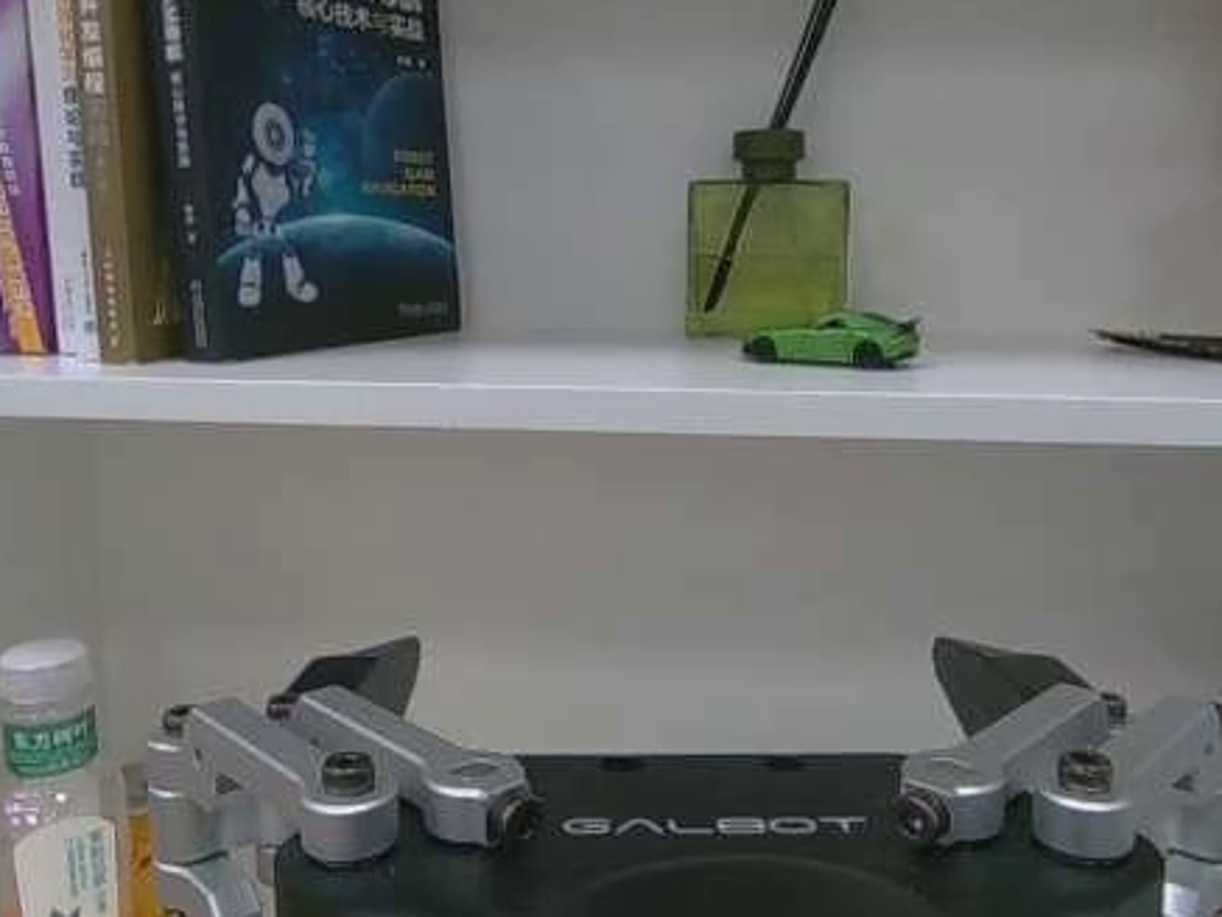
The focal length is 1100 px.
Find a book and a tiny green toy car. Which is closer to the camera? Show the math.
Book: pixel (297, 57), depth: about 54.3 cm
Tiny green toy car: pixel (845, 336), depth: about 48.8 cm
Compare the depths: 48.8 < 54.3
Answer: tiny green toy car
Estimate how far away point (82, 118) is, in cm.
48.3
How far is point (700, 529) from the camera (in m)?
0.682
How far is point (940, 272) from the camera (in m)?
0.642
